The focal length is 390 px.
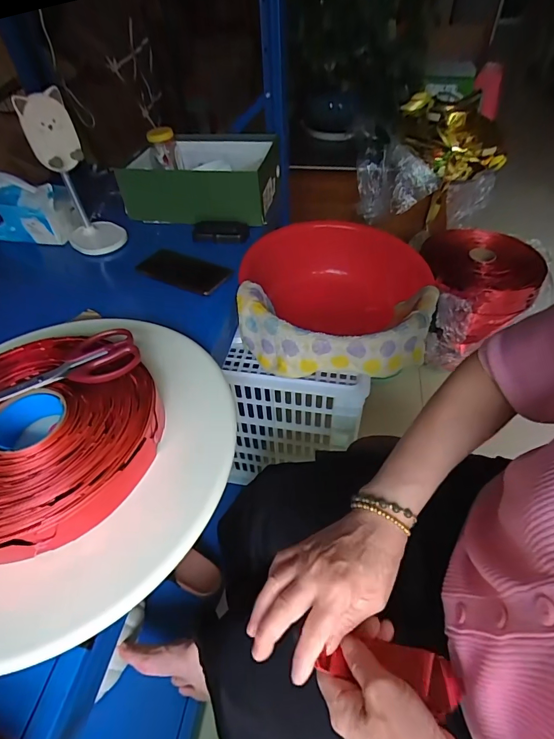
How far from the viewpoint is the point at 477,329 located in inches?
46.85

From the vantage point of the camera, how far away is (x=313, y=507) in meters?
0.51

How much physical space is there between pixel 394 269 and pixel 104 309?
0.59 meters

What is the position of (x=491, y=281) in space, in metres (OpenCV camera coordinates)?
(0.612, -0.252, 1.108)

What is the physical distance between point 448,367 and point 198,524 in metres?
1.11

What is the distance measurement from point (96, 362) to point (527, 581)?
0.43 m

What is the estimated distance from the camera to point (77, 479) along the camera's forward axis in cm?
35.8

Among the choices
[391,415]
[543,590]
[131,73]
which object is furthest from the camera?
[131,73]

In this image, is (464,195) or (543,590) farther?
(464,195)

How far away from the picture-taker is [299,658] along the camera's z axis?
0.30 meters

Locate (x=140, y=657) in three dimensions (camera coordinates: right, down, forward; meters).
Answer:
(-0.230, 0.487, 0.660)

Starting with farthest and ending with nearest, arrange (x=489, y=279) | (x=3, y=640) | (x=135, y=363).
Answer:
1. (x=489, y=279)
2. (x=135, y=363)
3. (x=3, y=640)

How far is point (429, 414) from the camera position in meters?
0.38

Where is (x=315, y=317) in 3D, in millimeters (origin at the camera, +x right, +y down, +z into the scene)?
(77, -104, 768)

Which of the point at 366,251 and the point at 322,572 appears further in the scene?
the point at 366,251

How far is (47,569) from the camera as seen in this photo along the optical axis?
34.0 cm

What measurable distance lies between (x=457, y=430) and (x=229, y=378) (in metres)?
0.41

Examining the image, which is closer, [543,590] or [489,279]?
[543,590]

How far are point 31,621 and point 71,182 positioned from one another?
72.2 centimetres

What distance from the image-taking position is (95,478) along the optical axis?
0.36 meters

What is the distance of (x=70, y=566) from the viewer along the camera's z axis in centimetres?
34.2

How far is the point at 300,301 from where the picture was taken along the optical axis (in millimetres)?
771

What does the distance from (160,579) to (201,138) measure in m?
0.92
